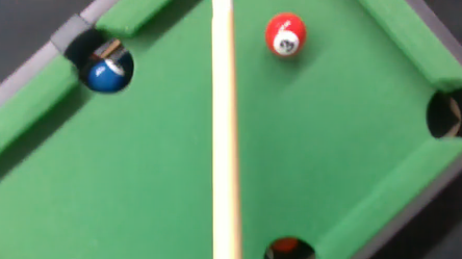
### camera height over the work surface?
31.3 centimetres

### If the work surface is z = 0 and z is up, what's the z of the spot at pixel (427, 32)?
1.6 centimetres

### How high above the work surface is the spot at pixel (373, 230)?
1.6 centimetres

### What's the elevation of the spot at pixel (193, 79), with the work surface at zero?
0.0 centimetres

